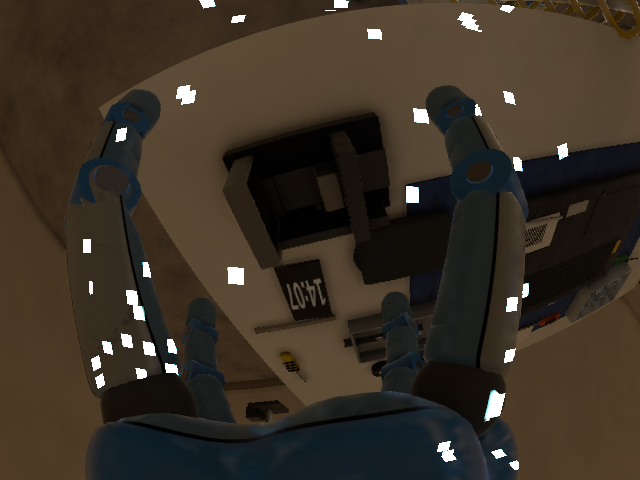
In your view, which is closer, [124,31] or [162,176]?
[162,176]

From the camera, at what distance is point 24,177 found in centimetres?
97.0

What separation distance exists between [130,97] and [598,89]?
2.128 ft

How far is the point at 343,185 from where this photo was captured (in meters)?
0.304

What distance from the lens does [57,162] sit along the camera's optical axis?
97.5cm

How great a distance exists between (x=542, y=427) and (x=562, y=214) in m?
2.125

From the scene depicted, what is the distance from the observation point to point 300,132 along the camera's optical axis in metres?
0.336

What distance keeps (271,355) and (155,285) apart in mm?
1207

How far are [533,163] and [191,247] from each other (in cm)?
59.9

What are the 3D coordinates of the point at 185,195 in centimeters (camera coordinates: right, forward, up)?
(-19.6, 39.1, 6.5)

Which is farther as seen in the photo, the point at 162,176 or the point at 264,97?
the point at 162,176

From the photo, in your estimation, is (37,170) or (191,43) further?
(37,170)

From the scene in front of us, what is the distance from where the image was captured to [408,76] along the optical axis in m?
0.312

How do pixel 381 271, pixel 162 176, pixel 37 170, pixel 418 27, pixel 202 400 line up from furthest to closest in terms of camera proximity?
pixel 37 170 → pixel 381 271 → pixel 162 176 → pixel 418 27 → pixel 202 400

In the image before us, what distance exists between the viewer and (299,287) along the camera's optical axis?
20.52 inches

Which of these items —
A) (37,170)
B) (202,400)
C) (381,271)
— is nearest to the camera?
(202,400)

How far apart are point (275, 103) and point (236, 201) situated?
0.438 ft

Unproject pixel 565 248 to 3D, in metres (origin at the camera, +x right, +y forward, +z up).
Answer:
(0.570, 0.509, -0.020)

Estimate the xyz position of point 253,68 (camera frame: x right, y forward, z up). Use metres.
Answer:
(-0.078, 0.294, 0.200)

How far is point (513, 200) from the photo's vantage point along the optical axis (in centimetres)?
5.4

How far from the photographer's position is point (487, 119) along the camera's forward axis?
35.0 centimetres

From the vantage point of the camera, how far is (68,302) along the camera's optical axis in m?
1.239

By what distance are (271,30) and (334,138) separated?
149 mm
